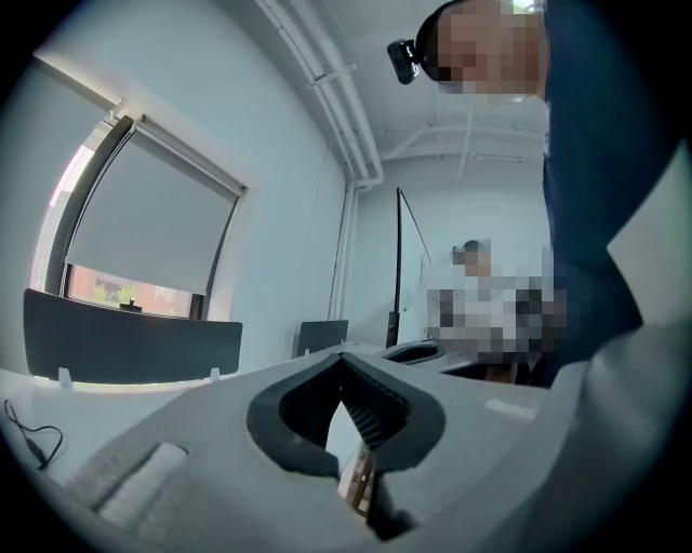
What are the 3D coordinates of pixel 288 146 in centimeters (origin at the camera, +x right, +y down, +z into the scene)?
(-41.5, -94.9, 98.4)

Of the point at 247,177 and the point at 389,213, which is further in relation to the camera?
the point at 389,213

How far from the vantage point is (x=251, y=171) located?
0.76 metres

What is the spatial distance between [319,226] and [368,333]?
3.967 ft

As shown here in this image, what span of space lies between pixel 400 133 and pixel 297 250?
225.8 cm

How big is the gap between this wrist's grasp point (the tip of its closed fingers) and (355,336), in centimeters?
173.8

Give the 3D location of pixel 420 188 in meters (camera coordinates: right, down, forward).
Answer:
(1.014, -1.164, 1.929)

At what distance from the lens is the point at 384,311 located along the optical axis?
5.602 ft

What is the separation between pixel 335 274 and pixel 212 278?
1.16 m

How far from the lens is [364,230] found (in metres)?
1.98

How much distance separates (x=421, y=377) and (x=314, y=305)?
53.70 inches

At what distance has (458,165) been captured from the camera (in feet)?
6.02

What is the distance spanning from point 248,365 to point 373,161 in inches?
86.38

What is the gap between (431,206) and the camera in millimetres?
1828

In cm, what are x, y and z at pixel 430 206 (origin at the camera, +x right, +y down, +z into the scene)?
(108.9, -86.1, 183.3)

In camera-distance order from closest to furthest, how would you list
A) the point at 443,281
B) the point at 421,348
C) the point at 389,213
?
the point at 421,348
the point at 443,281
the point at 389,213

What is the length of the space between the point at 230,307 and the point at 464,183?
2808mm

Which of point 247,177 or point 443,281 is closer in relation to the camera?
point 247,177

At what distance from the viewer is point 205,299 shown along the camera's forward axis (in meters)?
0.73

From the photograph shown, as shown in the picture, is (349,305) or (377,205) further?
(377,205)

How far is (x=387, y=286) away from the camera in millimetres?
1754

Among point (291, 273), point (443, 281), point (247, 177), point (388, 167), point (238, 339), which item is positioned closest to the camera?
point (238, 339)

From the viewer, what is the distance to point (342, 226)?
1.85m

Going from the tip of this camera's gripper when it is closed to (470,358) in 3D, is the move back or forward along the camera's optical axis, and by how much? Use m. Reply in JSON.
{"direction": "back", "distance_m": 0.020}

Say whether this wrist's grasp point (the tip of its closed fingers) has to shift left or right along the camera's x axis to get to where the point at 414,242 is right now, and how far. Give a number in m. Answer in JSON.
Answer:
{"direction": "right", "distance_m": 0.399}

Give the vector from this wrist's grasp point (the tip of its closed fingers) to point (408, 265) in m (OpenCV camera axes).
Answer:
(0.289, -0.099, 0.623)

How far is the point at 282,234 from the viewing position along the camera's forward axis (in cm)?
100.9
